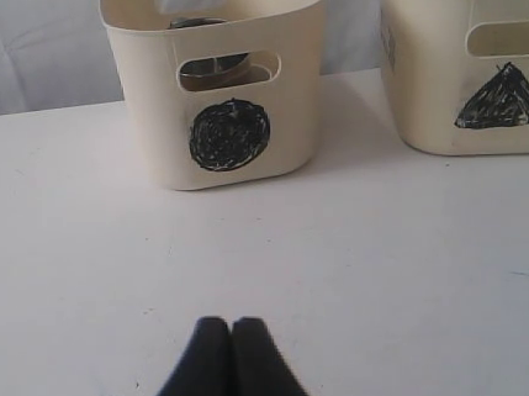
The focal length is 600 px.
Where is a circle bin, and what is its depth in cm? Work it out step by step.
Pixel: (217, 135)
Edges: (122, 84), (320, 57)
Apparent size = sqrt((320 - 122)**2 + (84 - 57)**2) = 200 px
Actual size ~ 15.8 cm
Depth = focal length * actual size / apparent size = 600 * 15.8 / 200 = 47.4 cm
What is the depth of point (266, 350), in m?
0.101
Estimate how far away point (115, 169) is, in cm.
57.6
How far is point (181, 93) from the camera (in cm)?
46.3
